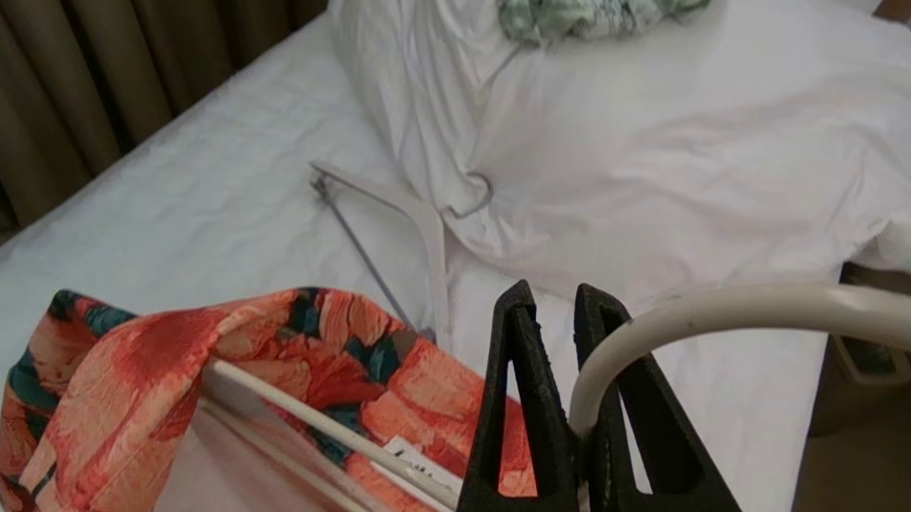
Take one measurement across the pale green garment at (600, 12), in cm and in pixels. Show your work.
Real size ≈ 26.0 cm
Edge pixels: (499, 12), (688, 12)
Apparent size = 688 - 499 = 189 px
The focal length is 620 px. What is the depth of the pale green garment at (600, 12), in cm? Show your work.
Distance = focal length * real size / apparent size = 620 * 26.0 / 189 = 85.3 cm
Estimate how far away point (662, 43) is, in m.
0.866
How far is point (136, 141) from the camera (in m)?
1.637
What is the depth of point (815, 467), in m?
1.545
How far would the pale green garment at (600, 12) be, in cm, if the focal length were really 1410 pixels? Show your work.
Distance = focal length * real size / apparent size = 1410 * 26.0 / 189 = 194.0 cm
